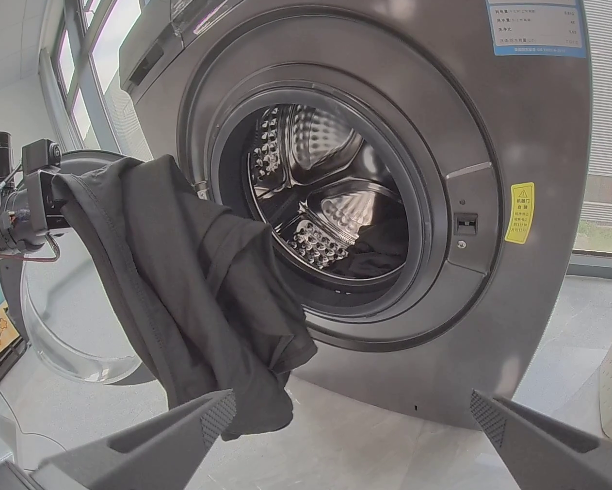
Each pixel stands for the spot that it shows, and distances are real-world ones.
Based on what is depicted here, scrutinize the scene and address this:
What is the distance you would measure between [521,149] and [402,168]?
0.10 meters

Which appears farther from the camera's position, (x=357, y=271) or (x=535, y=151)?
(x=357, y=271)

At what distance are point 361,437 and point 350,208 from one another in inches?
20.65

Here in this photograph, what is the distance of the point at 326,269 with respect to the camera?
464mm

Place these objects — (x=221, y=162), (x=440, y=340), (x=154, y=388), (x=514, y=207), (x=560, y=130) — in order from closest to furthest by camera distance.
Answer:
1. (x=560, y=130)
2. (x=514, y=207)
3. (x=440, y=340)
4. (x=221, y=162)
5. (x=154, y=388)

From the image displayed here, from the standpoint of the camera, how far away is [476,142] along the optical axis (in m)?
0.16

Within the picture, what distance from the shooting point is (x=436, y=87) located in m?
0.15

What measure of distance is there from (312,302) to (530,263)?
0.31 m

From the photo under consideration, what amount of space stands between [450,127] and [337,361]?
1.410 ft

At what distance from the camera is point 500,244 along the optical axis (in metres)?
0.18

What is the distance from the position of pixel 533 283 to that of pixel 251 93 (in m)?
0.34

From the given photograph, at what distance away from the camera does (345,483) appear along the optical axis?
364 mm

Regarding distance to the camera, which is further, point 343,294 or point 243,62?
point 343,294

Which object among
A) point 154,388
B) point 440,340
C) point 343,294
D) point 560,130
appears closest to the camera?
point 560,130

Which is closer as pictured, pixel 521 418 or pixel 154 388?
pixel 521 418

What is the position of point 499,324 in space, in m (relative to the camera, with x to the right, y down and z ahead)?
(0.209, 0.085, 0.216)

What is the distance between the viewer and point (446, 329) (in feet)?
0.86

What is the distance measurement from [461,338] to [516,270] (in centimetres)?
11.9

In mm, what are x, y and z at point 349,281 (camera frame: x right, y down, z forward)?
(73, 61, 421)

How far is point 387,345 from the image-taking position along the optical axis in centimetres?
34.8

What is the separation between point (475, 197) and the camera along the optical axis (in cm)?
18.1

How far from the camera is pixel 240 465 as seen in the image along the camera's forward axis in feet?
1.50

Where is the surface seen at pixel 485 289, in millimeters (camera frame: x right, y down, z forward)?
(178, 42, 210)
